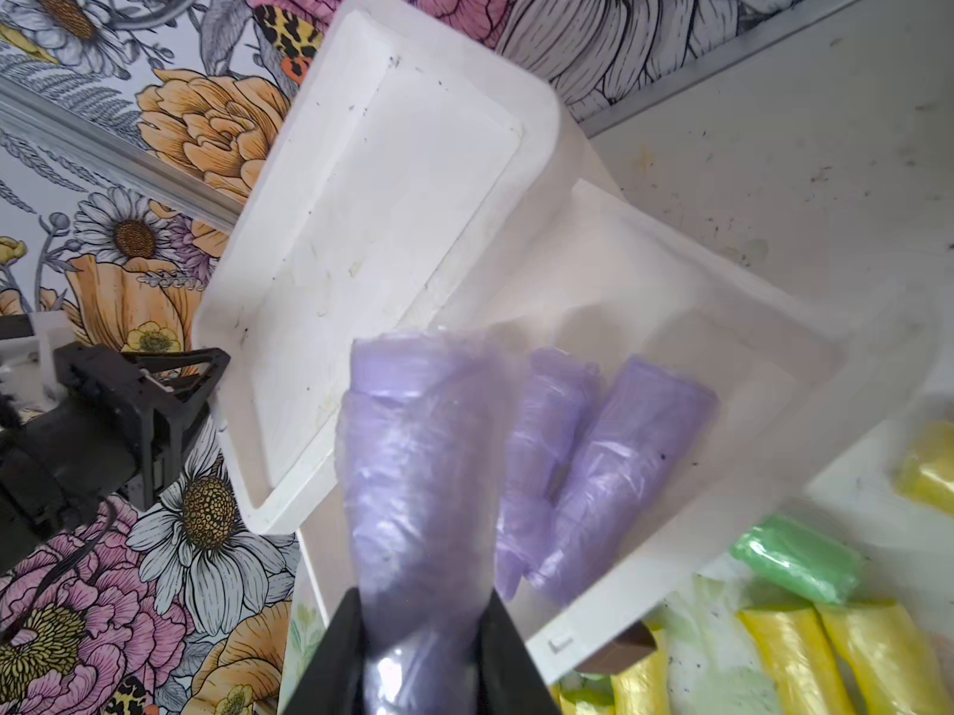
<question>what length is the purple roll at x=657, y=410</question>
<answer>Roughly 10.1 cm.</answer>
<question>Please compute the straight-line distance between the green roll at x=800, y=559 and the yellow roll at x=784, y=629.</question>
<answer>Roughly 3.9 cm.</answer>
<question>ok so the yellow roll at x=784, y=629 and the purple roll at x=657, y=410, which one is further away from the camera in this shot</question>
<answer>The yellow roll.</answer>
